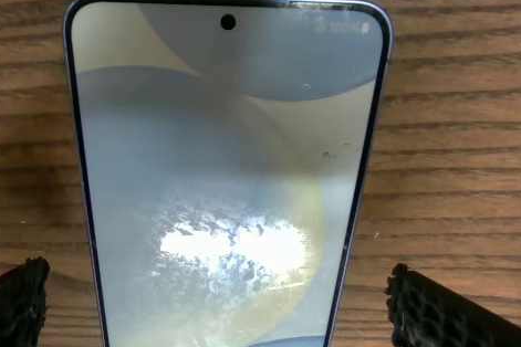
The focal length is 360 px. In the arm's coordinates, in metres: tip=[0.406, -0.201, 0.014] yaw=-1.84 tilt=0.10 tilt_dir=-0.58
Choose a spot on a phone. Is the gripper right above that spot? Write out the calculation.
Phone: at (226, 84)
Where the gripper would land: (219, 254)
Gap right in the image ~ 0.001 m
Gap up in the image ~ 0.051 m
Image right, in the arm's axes = (cos(yaw), sin(yaw)) = (cos(-1.84), sin(-1.84)) = (-0.266, -0.964)
Image up, in the arm's axes = (-sin(yaw), cos(yaw)) = (0.964, -0.266)
Move = gap right * image right + gap up * image up = 0.001 * (-0.266, -0.964) + 0.051 * (0.964, -0.266) = (0.049, -0.015) m
Target = tip + move = (0.406, -0.201) + (0.049, -0.015) = (0.455, -0.216) m
Distance to move = sqrt(0.049**2 + (-0.015)**2) = 0.051 m
Lined up (within 0.02 m)? 0.051 >= 0.02, so no
